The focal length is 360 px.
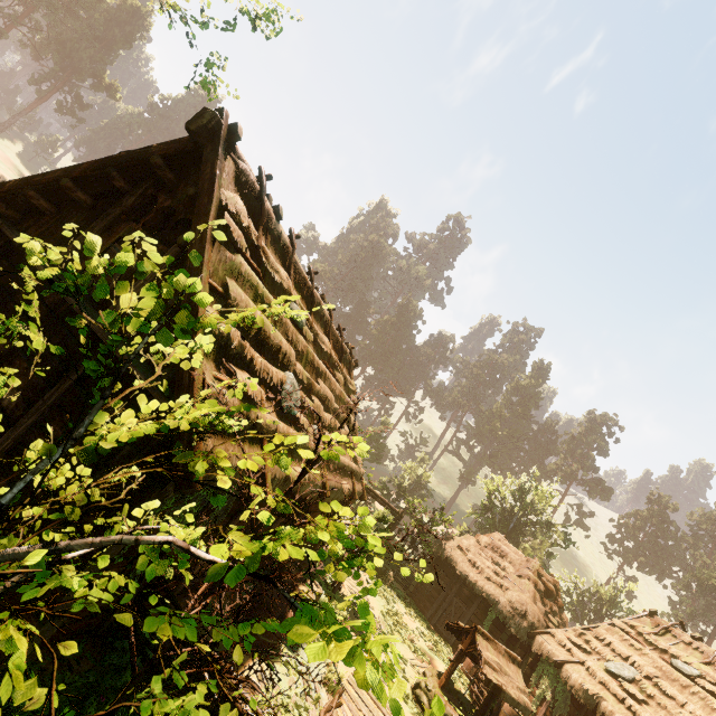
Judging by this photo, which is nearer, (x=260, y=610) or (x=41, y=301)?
(x=41, y=301)

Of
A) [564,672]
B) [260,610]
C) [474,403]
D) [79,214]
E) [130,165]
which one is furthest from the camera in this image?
[474,403]

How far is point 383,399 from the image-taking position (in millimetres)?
66438

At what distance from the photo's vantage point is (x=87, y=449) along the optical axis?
7.77ft

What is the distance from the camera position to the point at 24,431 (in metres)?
5.16

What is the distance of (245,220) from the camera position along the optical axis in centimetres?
683

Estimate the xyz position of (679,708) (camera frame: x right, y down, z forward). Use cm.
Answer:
(1117, 1218, 1243)

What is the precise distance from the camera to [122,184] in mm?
7168

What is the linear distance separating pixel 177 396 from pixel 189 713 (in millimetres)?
3190

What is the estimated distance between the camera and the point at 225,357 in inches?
226

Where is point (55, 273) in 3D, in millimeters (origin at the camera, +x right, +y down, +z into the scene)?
(-1988, -555, 2352)

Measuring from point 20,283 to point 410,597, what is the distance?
23.9 meters

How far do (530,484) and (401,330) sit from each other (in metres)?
35.8

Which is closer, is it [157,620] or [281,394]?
[157,620]

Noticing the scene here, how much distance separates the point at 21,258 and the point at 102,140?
9298 centimetres

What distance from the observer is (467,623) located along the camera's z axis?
1914 cm

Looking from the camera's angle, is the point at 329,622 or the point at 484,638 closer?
the point at 329,622

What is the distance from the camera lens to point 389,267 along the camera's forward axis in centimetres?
7781

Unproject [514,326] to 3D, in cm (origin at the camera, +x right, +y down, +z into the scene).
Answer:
(3468, -709, 7956)

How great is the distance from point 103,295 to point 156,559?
2.47 metres

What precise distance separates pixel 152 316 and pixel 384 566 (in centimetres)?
2221

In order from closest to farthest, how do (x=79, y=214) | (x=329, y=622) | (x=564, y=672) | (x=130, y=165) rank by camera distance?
(x=329, y=622) < (x=130, y=165) < (x=79, y=214) < (x=564, y=672)

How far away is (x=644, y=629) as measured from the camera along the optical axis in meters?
16.6
